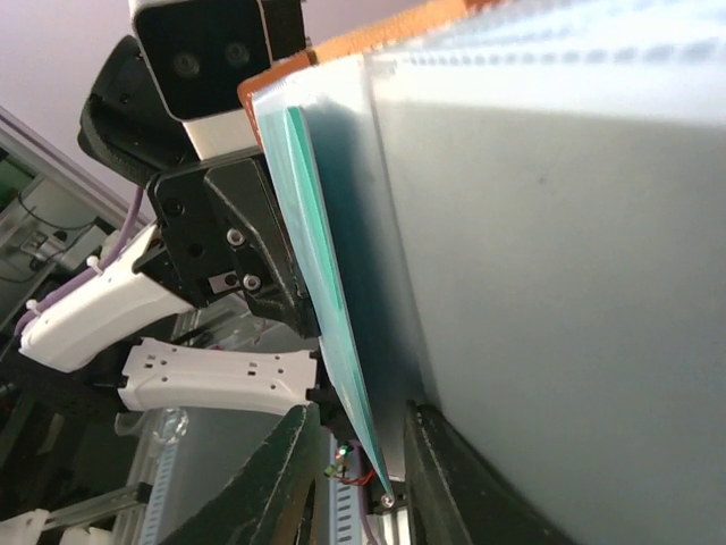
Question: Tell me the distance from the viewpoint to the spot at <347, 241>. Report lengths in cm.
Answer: 9.5 cm

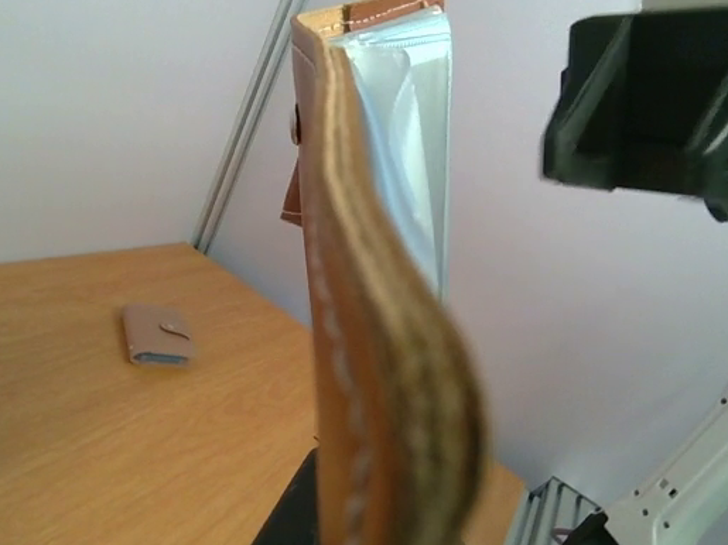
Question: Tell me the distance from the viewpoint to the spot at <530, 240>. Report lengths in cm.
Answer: 80.5 cm

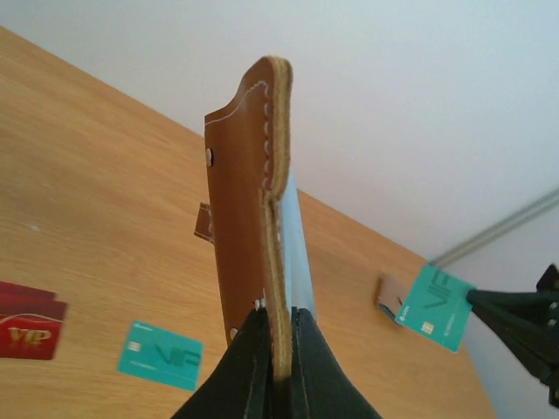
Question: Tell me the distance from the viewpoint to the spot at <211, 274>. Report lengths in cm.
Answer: 46.3 cm

